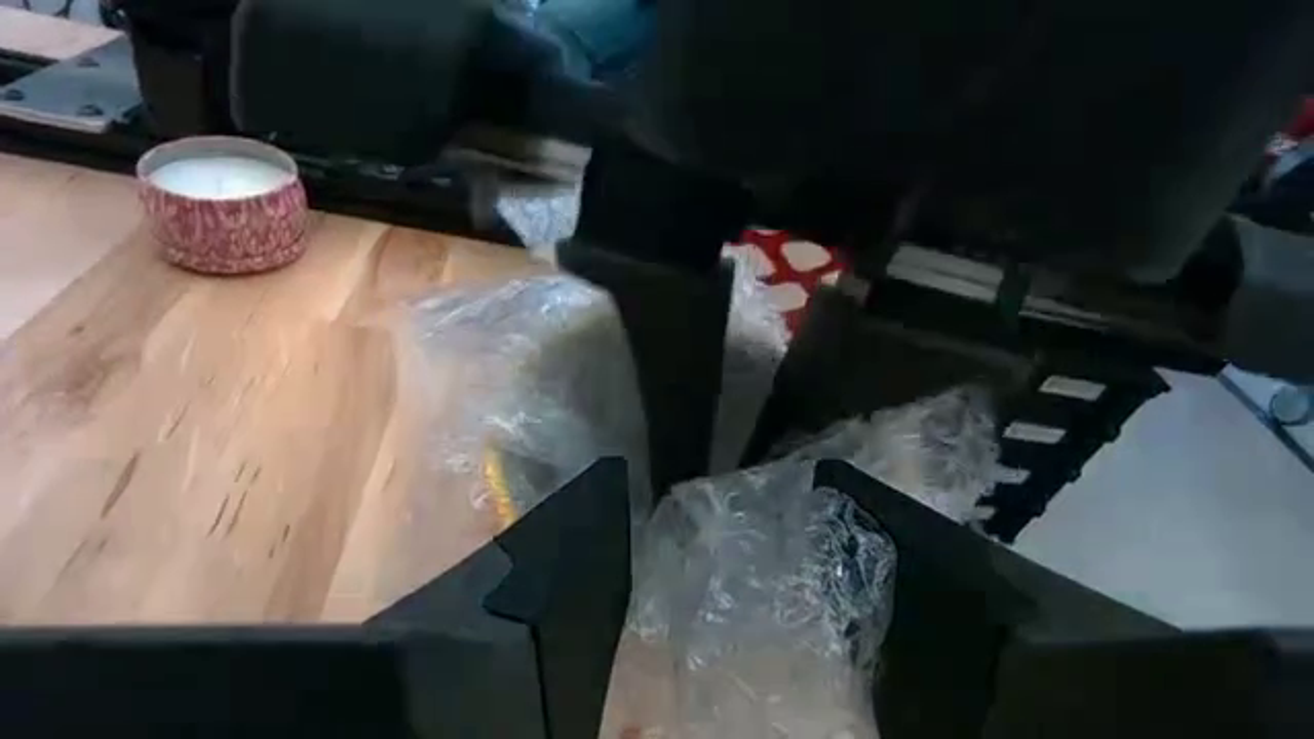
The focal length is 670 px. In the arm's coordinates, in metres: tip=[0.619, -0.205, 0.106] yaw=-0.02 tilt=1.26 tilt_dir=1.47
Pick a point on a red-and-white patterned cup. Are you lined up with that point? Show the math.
Red-and-white patterned cup: at (220, 183)
Going straight down, the gripper lands at: (723, 493)
Gap right in the image ≈ -0.184 m
Gap up in the image ≈ 0.190 m
Image right, in the arm's axes = (cos(yaw), sin(yaw)) = (cos(-0.02), sin(-0.02)) = (1.000, -0.020)
Image up, in the arm's axes = (-sin(yaw), cos(yaw)) = (0.020, 1.000)
Move = gap right × image right + gap up × image up = -0.184 × (1.000, -0.020) + 0.190 × (0.020, 1.000) = (-0.180, 0.194) m
Goal = tip + move = (0.619, -0.205) + (-0.180, 0.194) = (0.439, -0.011) m
Distance to move = √((-0.180)² + 0.194²) = 0.265 m
Lined up (within 0.02 m)? 0.265 ≥ 0.02, so no
